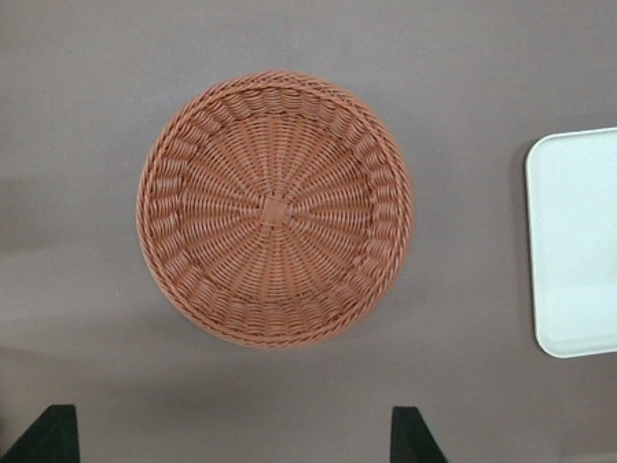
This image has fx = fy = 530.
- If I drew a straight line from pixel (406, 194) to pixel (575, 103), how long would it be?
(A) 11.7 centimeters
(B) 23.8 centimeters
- B
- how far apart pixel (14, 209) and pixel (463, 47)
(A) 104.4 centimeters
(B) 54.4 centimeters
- B
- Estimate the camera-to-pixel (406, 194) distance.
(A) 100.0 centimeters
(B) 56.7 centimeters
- B
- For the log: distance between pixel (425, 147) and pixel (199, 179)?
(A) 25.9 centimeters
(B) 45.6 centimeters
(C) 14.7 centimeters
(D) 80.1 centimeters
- A
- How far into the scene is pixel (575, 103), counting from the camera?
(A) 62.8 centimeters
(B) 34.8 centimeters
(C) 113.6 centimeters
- A
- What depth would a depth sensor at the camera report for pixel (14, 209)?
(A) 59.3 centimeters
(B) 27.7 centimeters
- A
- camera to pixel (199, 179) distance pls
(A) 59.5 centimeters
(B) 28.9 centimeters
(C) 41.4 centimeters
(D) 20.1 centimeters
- A
